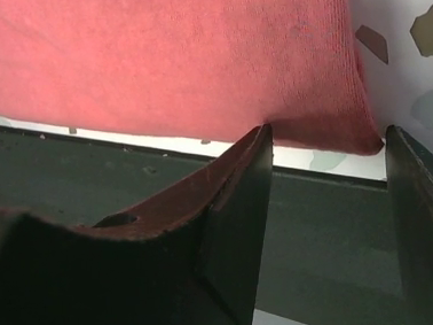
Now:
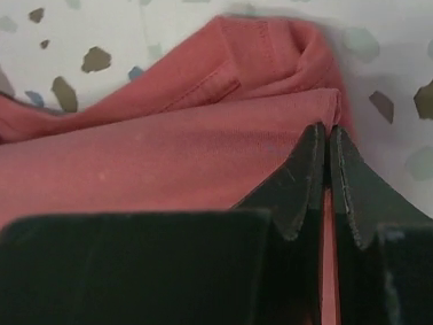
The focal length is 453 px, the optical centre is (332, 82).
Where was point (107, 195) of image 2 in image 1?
out of view
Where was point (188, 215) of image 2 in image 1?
on the gripper
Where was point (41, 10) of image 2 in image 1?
out of view
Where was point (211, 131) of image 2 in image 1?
out of view
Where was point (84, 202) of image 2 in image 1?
out of view
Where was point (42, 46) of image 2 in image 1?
out of view
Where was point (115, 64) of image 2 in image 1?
out of view
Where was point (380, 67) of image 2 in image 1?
moved
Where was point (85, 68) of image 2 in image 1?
out of view
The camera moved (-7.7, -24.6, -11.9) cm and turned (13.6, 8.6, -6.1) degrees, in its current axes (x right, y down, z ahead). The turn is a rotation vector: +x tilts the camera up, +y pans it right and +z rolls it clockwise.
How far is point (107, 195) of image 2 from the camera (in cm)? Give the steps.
In image 1: out of view, so can't triangulate
Depth by eye ≈ 20.3 cm
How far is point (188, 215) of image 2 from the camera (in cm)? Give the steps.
In image 1: it moves with the camera, so can't triangulate
Depth by eye ≈ 3.4 cm
